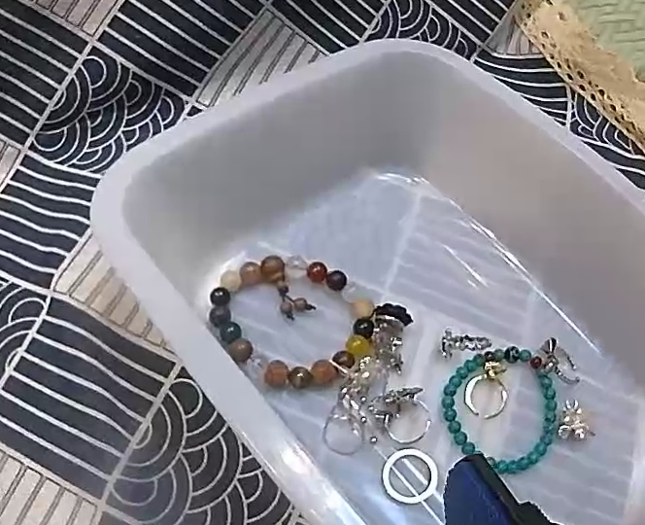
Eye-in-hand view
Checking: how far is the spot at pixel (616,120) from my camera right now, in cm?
34.8

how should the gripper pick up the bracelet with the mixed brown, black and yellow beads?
Pinch it gently by a bead or two and lift slowly so the cord isn't strained and nothing nearby gets snagged.

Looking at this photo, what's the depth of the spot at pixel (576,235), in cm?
28.6

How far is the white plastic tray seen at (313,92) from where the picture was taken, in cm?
28.5

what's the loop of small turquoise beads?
a beaded bracelet

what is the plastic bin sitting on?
It's sitting on a dark cloth patterned with white lines and arcs.

